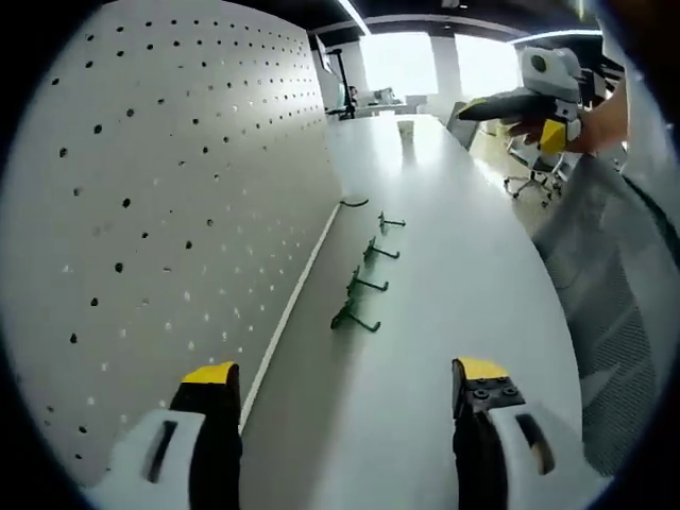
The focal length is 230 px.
Of the spot at (310, 373) and the spot at (452, 238), the one sitting further away is the spot at (452, 238).
The depth of the spot at (412, 300) is 0.249 m.
With the spot at (469, 270) set to zero depth, the spot at (412, 91) sits at 3.696 m.
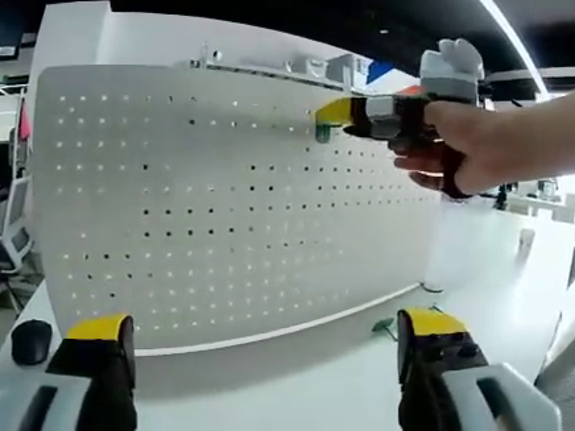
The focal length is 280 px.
The depth of the spot at (416, 145) is 0.282 m.
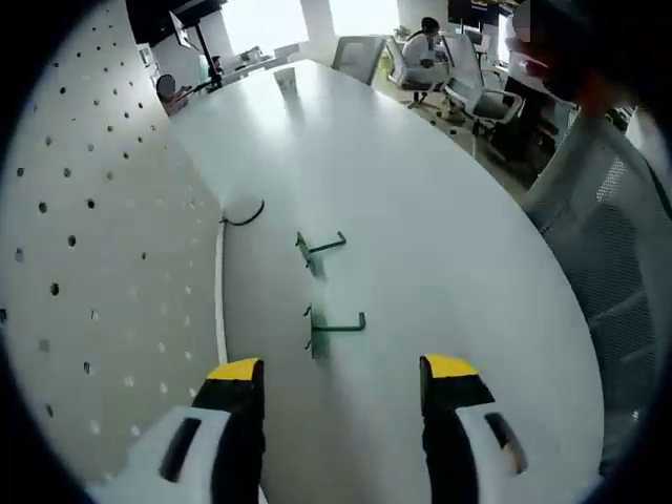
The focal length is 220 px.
The depth of the spot at (397, 214) is 0.218 m.
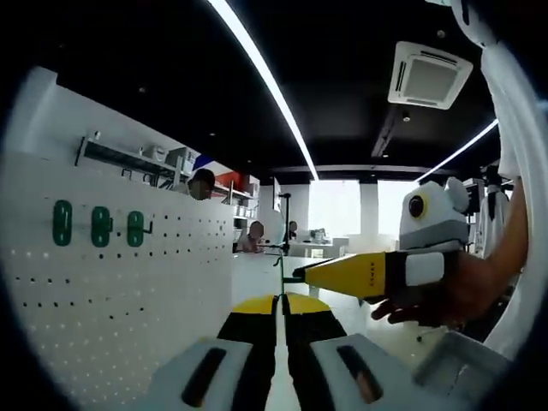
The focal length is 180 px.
The depth of the spot at (325, 197) is 5.267 m.
